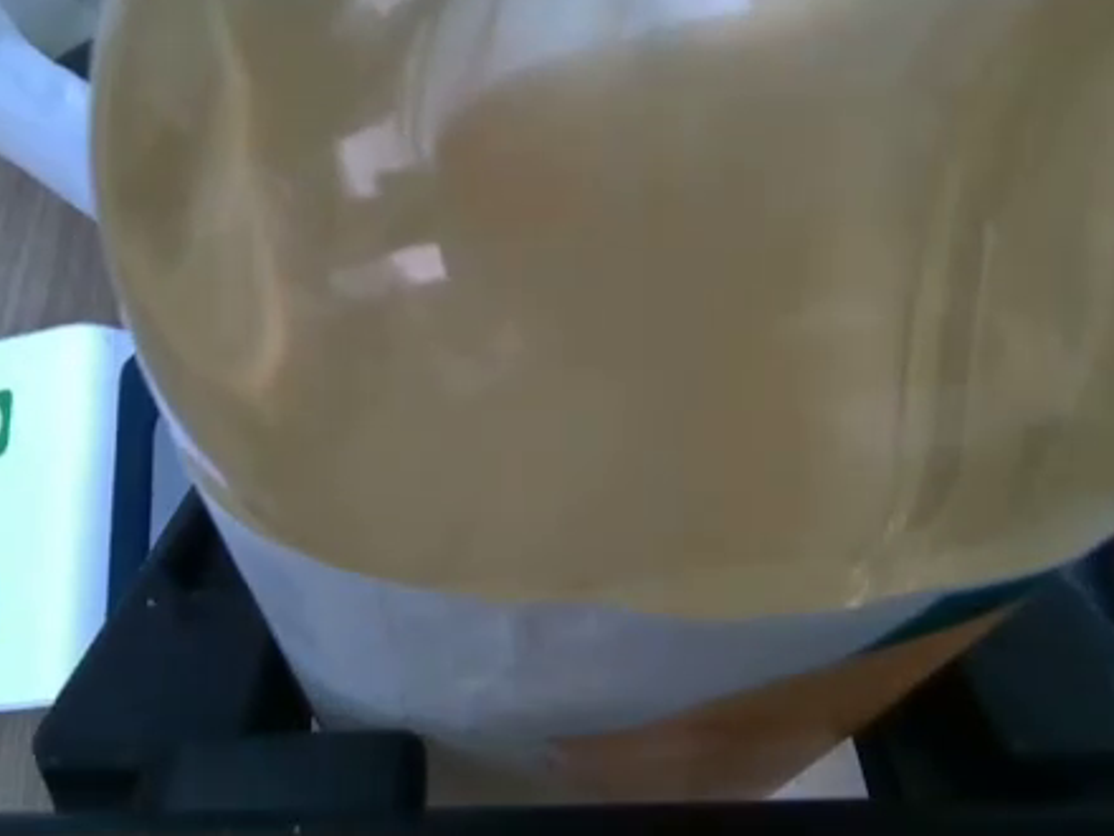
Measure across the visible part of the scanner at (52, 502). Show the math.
True size ~ 9.5 cm
Opposite edges: (25, 707), (76, 326)
Apparent size = sqrt((76 - 25)**2 + (707 - 326)**2) = 384 px
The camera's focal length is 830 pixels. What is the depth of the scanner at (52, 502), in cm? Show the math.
Distance = focal length * true size / apparent size = 830 * 9.5 / 384 = 20.5 cm
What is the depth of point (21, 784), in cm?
22.5
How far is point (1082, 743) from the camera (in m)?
0.065
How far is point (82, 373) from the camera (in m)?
0.215
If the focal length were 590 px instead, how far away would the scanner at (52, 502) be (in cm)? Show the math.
Distance = focal length * true size / apparent size = 590 * 9.5 / 384 = 14.6 cm
